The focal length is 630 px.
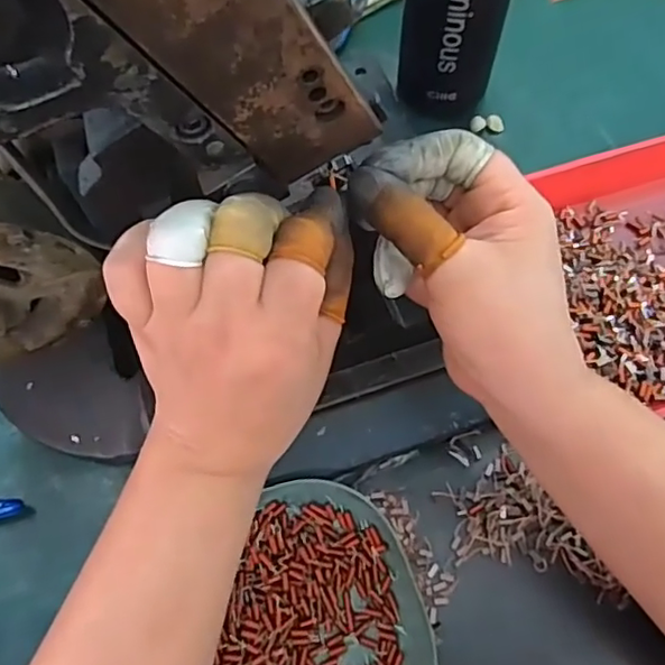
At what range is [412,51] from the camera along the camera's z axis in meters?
0.454

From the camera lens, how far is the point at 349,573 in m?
0.354

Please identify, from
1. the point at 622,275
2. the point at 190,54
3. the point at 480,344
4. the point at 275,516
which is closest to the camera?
the point at 190,54

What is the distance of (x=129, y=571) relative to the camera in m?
0.260

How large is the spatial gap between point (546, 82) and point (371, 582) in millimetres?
398

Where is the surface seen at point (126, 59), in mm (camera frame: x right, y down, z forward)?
(-56, -74, 163)

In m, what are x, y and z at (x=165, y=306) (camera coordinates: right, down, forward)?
(-0.058, -0.010, 0.219)

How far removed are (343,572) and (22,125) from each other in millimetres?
275

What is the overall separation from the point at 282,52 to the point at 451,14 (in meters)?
0.271

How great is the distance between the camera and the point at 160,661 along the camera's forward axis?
0.253 m

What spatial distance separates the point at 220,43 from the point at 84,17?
3.6 centimetres

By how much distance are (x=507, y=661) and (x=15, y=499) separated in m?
0.283

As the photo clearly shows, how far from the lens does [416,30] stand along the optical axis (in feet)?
1.435

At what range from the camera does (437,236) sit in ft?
0.788

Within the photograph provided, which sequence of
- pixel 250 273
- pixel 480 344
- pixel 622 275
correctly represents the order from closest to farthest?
1. pixel 250 273
2. pixel 480 344
3. pixel 622 275

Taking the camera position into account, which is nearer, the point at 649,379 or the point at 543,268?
the point at 543,268

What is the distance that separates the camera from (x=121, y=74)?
16.7cm

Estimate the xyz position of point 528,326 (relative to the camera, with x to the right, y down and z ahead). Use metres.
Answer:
(0.076, -0.004, 0.247)

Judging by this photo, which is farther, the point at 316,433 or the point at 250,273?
the point at 316,433

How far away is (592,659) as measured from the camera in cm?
34.8

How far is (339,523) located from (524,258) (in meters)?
0.191

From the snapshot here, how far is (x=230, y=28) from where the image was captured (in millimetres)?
165

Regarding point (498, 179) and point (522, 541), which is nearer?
point (498, 179)
